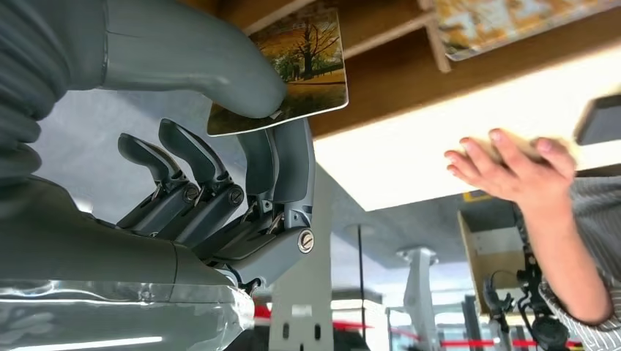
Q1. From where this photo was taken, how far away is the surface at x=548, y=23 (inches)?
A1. Approx. 4.3 in

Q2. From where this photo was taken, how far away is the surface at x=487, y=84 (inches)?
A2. Approx. 5.2 in

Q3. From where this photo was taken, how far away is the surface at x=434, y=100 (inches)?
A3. Approx. 5.4 in

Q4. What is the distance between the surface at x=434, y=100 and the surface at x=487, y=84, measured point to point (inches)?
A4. Approx. 0.8 in

